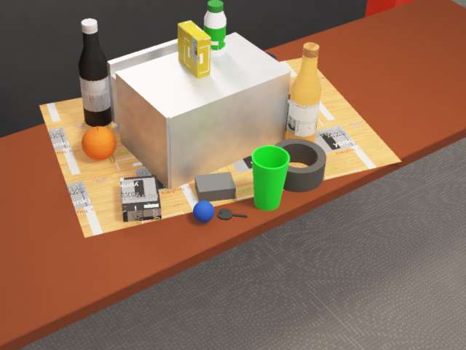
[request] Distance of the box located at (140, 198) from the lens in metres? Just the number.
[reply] 1.34
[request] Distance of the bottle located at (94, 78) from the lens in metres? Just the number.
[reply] 1.48
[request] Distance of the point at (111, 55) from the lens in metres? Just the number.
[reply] 1.91
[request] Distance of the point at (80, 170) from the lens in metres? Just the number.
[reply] 1.44
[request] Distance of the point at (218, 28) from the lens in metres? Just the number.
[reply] 1.43
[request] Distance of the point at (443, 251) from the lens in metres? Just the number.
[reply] 2.59
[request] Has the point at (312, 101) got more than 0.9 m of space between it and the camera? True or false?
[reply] True
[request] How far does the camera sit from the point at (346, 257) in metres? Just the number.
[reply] 2.55
